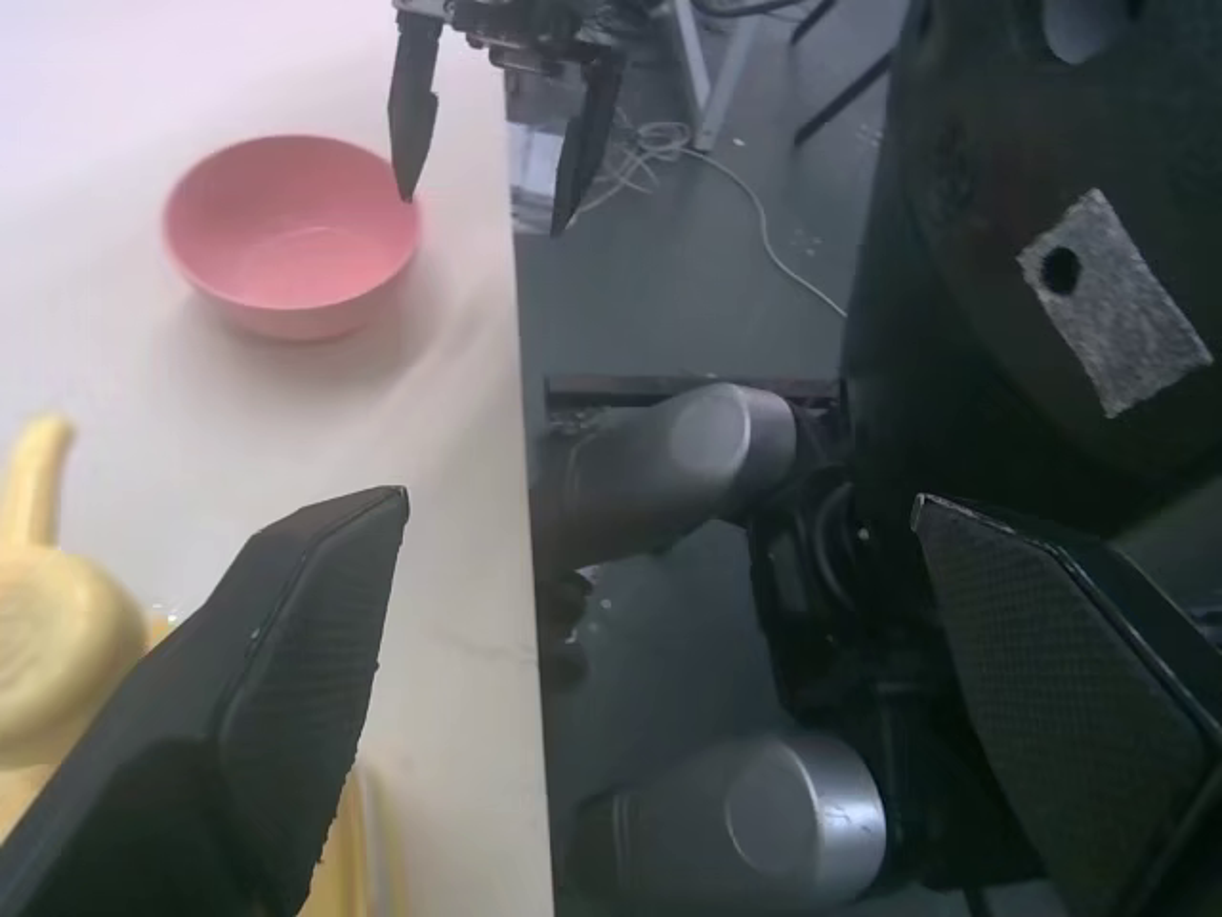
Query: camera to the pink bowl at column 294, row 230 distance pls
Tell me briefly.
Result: The z-distance from the camera to the pink bowl at column 294, row 230 is 43.9 centimetres.
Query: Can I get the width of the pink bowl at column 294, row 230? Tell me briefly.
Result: The breadth of the pink bowl at column 294, row 230 is about 12.8 centimetres.
